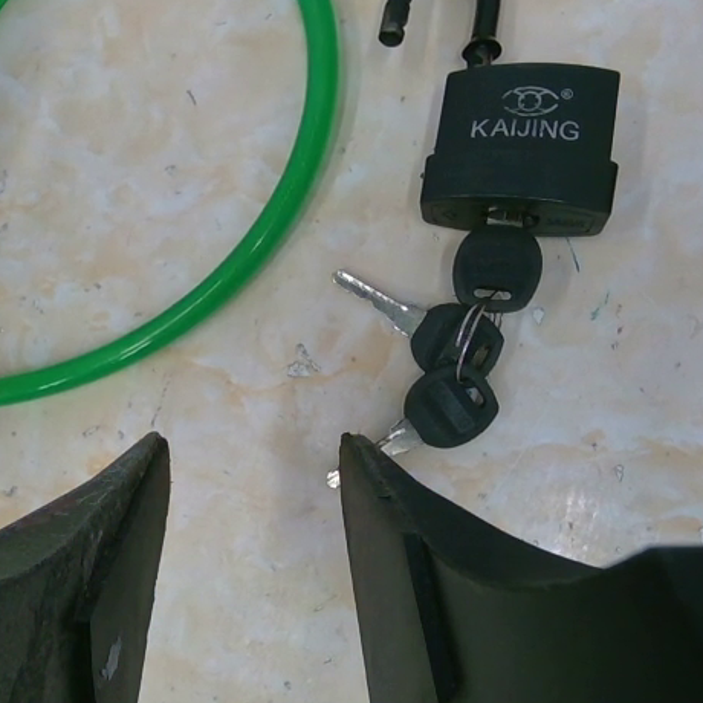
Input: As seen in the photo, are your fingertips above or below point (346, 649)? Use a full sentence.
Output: The fingertips appear above point (346, 649) in the photo.
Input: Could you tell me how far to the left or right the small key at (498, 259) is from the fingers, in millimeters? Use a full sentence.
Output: Relative to the jaws, the side-to-side position of the small key at (498, 259) is 75 millimeters to the right.
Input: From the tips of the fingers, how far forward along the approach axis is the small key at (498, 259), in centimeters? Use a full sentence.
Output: Projected onto the approach axis, the distance from the fingertips to the small key at (498, 259) comes to 6.6 centimeters.
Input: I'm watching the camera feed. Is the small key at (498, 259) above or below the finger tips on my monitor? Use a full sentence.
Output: The small key at (498, 259) appears above the finger tips in the shot.
